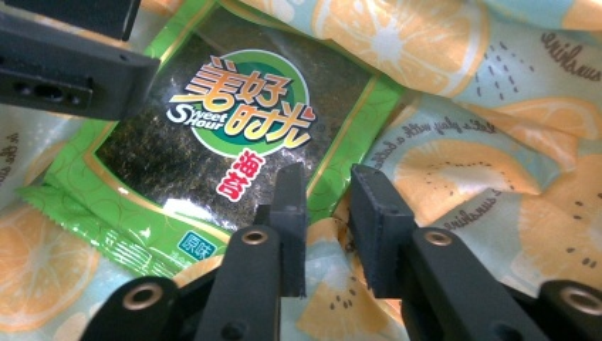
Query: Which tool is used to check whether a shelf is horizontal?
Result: A spirit level.
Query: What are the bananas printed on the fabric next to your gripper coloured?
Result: The fabric is printed with orange slices, not bananas.
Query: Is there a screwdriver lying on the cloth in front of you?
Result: No, there's no screwdriver in view.
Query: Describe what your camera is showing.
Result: A green snack packet with a clear window showing something dark inside lies on a crumpled cloth printed with oranges. Two black gripper jaws reach in from the bottom, in front of the packet, and another dark mechanical part is at the upper left.
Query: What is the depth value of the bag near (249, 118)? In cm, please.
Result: 12.6 cm
